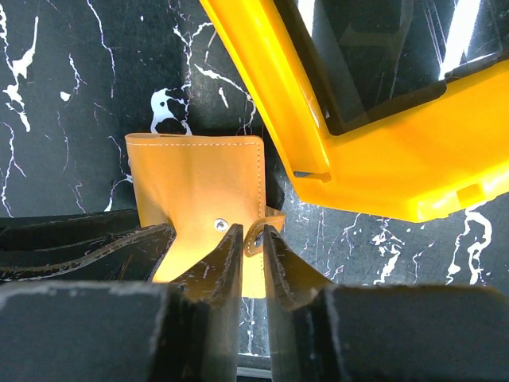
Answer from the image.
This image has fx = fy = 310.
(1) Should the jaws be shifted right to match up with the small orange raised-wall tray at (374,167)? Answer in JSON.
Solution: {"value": true}
